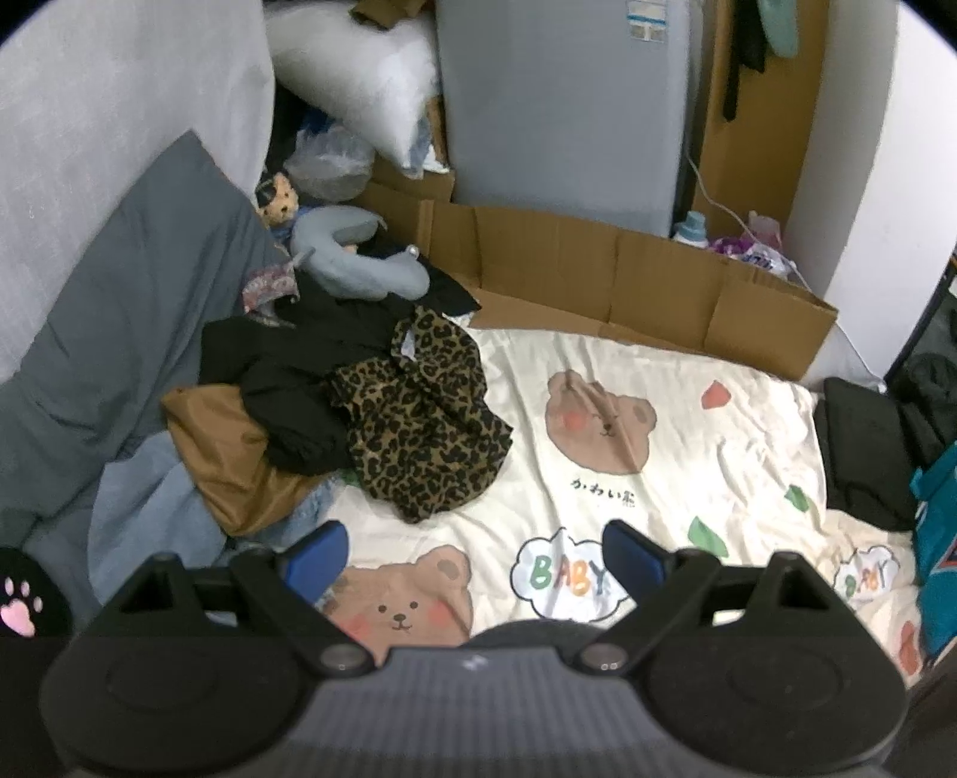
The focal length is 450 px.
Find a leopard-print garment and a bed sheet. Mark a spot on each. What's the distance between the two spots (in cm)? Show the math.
Leopard-print garment: pixel (426, 441), depth: about 61.2 cm
Bed sheet: pixel (703, 452), depth: about 64.6 cm
Difference in the image plane: about 42.8 cm
Depth difference = 64.6 - 61.2 = 3.4 cm
Total distance = sqrt(difference in the image plane^2 + depth difference^2) = sqrt(42.8^2 + 3.4^2) = 42.9 cm
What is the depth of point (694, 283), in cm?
72.9
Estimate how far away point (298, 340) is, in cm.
60.7
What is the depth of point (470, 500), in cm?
60.9
